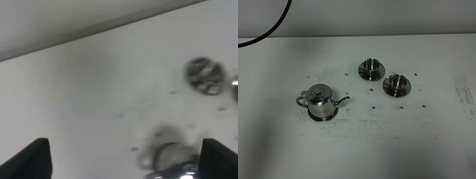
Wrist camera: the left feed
Camera distance of the surface at (169, 44)?
=> I'd estimate 56.5 cm.
What distance is there between the surface at (139, 136) and the surface at (22, 50)?
=> 35.6 cm
What is the depth value of the surface at (139, 136)?
=> I'd estimate 49.3 cm.
what depth is the surface at (108, 53) at
=> I'd estimate 53.9 cm.
In this photo, does the surface at (141, 91) lie less than 100 cm from the point the shot was taken from? True or false?
=> true
How far is the surface at (154, 106) from me, looking through this camera?
=> Its depth is about 51.4 cm.
